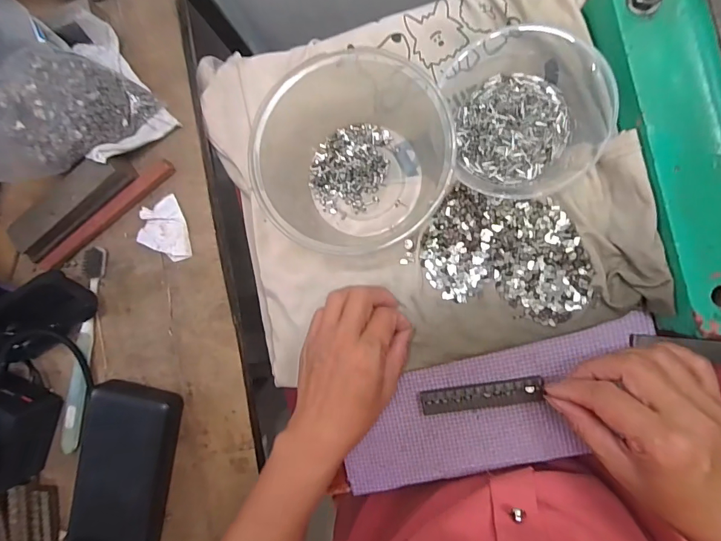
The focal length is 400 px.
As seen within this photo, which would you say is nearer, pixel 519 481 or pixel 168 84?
pixel 519 481

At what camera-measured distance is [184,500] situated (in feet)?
1.144

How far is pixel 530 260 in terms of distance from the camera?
1.054 feet

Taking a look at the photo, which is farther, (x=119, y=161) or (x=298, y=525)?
(x=119, y=161)

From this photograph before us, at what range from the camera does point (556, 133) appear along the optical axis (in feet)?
1.042

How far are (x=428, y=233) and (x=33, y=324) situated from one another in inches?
14.09

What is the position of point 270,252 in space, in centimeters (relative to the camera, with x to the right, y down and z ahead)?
(-7.9, -1.6, 35.2)

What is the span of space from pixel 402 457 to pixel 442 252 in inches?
7.16

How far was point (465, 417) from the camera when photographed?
34.4 centimetres

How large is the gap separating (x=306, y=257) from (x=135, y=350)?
0.173 metres

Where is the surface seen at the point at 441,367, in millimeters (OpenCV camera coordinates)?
(69, 83, 344)

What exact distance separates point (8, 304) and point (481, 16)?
455 mm

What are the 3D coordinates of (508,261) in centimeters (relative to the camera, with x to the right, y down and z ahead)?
(11.8, -0.7, 32.4)

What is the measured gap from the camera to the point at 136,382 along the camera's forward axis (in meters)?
0.349

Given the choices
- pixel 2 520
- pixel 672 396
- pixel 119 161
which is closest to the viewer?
pixel 672 396

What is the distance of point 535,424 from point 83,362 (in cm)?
39.3

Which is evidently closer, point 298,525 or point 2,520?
point 298,525

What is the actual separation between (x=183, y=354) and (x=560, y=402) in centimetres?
30.2

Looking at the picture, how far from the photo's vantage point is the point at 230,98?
0.364m

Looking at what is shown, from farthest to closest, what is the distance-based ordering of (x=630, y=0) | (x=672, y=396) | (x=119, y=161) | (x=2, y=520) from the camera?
1. (x=2, y=520)
2. (x=119, y=161)
3. (x=630, y=0)
4. (x=672, y=396)

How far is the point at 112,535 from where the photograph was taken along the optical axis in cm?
33.1

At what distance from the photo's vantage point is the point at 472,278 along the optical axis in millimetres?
334

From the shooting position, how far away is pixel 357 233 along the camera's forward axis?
35.7cm
